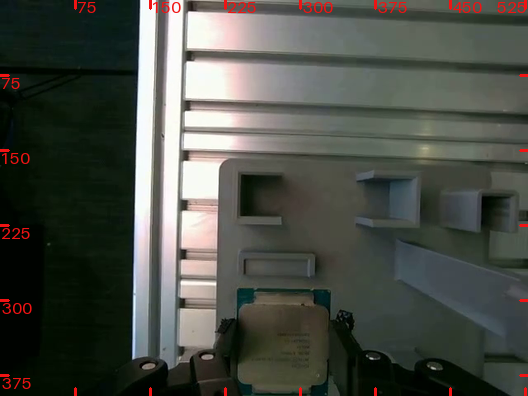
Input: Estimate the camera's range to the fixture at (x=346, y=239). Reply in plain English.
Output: Depth: 0.259 meters.
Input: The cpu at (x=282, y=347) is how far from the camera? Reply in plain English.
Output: About 0.154 meters from the camera.
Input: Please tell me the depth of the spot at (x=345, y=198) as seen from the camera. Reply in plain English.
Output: Looks like 0.258 meters.
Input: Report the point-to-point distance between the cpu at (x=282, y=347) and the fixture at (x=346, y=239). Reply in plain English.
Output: 0.126 meters
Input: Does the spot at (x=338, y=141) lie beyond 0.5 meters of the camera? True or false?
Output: False
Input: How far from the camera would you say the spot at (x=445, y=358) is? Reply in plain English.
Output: 0.263 meters, roughly.
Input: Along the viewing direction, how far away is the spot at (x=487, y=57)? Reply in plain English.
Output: 0.262 meters, roughly.
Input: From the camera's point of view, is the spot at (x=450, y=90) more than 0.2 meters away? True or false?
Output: True
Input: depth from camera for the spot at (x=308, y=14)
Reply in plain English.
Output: Looks like 0.262 meters.
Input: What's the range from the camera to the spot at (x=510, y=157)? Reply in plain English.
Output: 0.265 meters, roughly.
